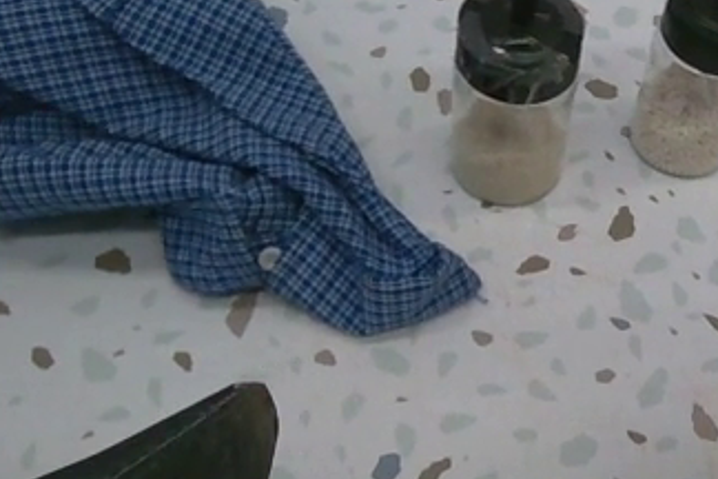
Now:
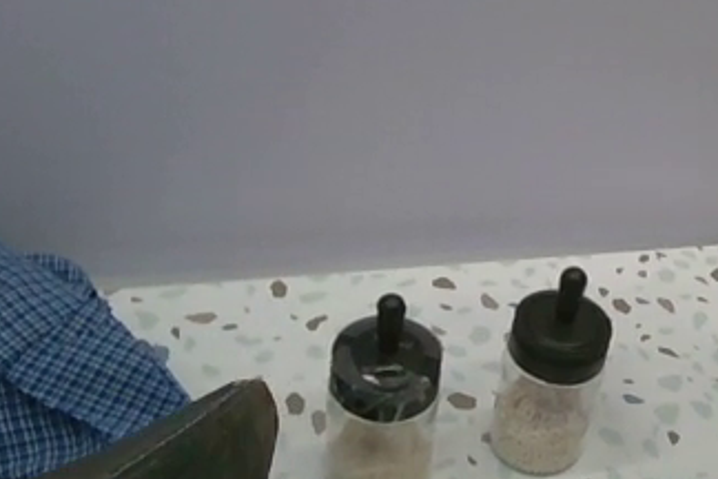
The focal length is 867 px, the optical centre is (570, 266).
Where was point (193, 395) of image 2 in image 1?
[314, 64]
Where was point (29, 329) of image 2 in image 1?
out of view
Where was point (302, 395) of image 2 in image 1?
[428, 71]
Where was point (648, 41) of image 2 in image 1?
out of view
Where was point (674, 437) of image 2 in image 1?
out of view
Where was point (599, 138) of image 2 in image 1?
out of view
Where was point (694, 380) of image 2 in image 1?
out of view
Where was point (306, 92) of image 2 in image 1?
out of view
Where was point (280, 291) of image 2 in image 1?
out of view
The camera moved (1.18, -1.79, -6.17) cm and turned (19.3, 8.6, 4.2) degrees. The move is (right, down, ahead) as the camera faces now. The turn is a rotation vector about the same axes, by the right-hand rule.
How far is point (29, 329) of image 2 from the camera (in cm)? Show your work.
In image 1: out of view, so can't triangulate
Estimated depth ≈ 46.7 cm
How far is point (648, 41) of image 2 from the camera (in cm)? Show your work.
In image 1: out of view, so can't triangulate
Estimated depth ≈ 68.8 cm
